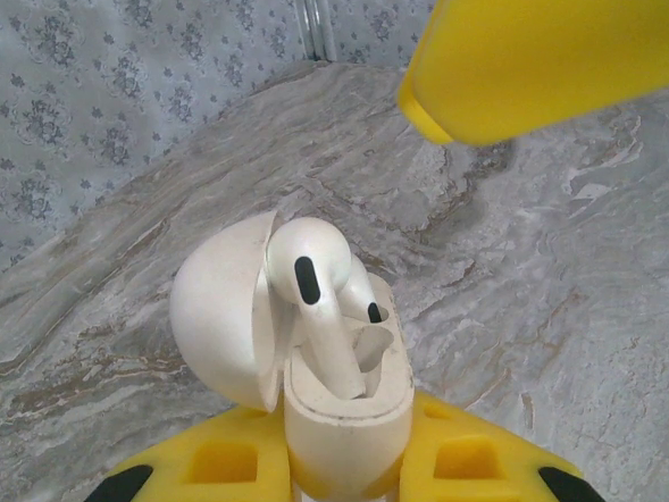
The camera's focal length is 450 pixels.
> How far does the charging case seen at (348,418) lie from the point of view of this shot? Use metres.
0.061 m
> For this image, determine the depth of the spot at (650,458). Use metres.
0.244 m
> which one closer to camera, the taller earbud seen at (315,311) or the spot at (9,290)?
The taller earbud seen at (315,311)
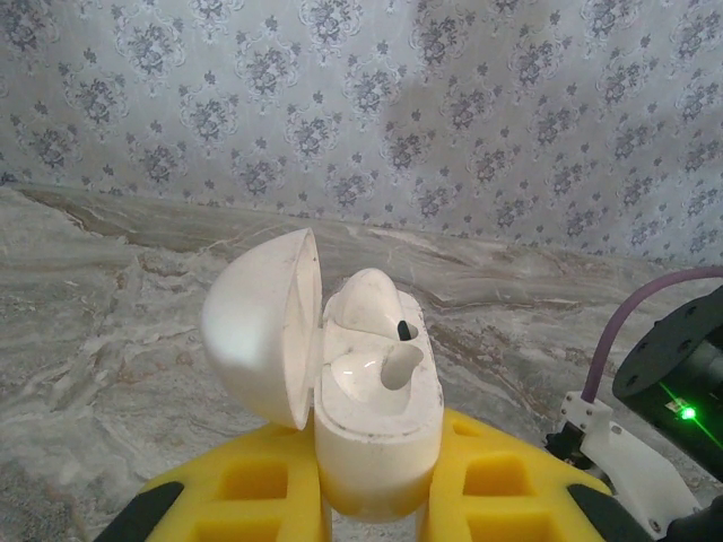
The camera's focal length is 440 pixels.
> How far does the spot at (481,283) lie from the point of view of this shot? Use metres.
0.543 m
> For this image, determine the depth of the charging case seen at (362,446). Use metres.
0.062 m
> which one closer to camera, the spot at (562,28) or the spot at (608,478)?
The spot at (608,478)
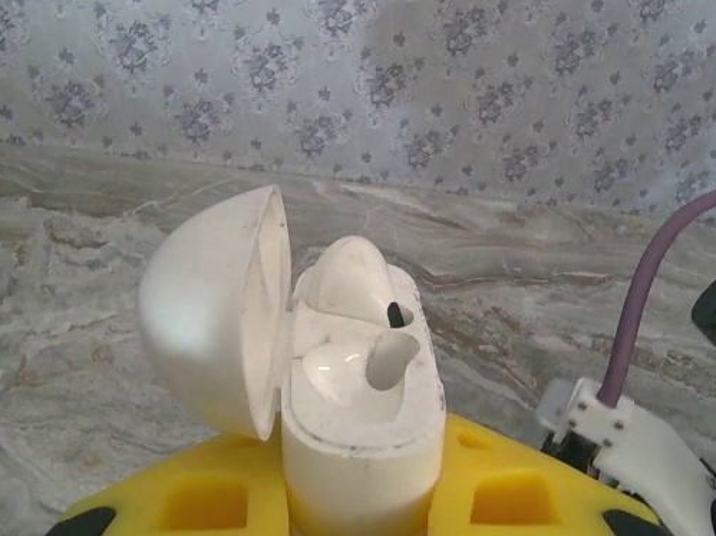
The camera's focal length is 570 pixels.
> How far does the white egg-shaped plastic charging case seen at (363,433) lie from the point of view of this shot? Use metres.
0.065 m
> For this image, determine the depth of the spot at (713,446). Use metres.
0.433 m
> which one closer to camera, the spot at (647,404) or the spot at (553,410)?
The spot at (553,410)
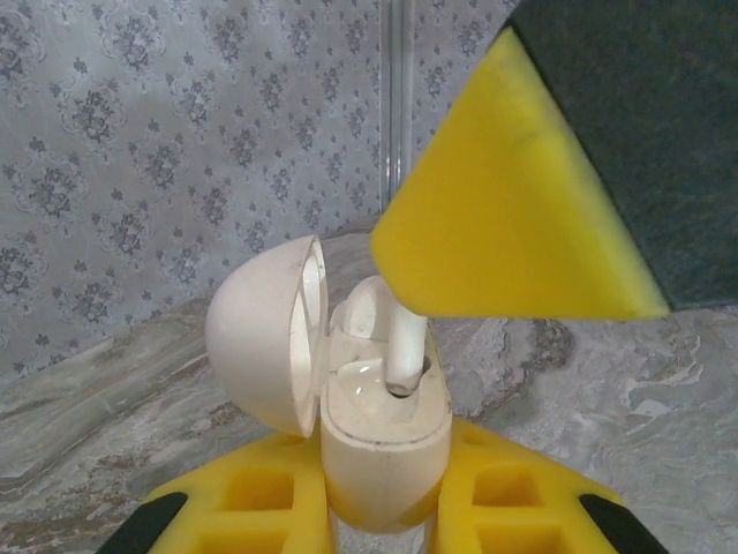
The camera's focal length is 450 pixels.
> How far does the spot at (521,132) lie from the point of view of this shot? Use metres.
0.046 m
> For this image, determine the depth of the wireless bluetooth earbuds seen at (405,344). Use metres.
0.075 m
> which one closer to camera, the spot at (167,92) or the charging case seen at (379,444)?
The charging case seen at (379,444)
